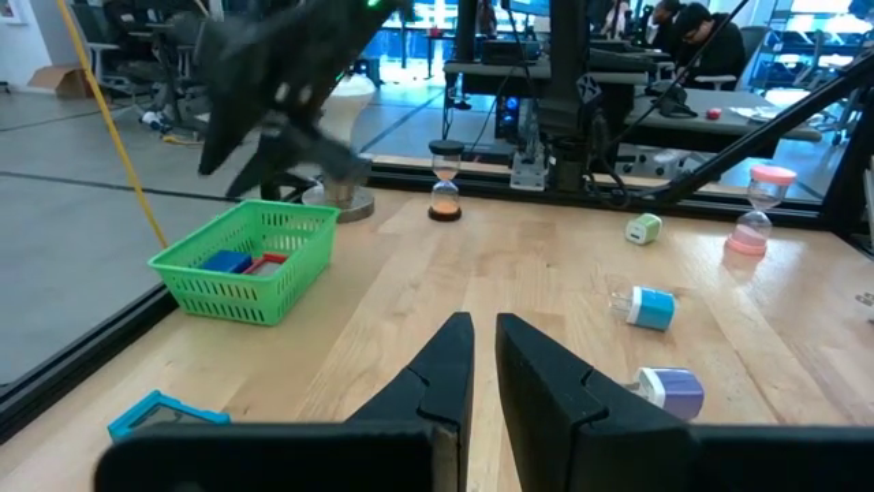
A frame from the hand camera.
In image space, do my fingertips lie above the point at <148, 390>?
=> Yes.
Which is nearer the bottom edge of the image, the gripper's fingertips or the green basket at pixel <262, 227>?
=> The gripper's fingertips are nearer the bottom of the image than the green basket at pixel <262, 227>.
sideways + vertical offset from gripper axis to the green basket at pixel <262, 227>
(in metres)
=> The gripper should go 0.205 m left and 0.085 m down.
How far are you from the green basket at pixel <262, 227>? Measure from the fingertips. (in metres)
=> 0.424 m away.
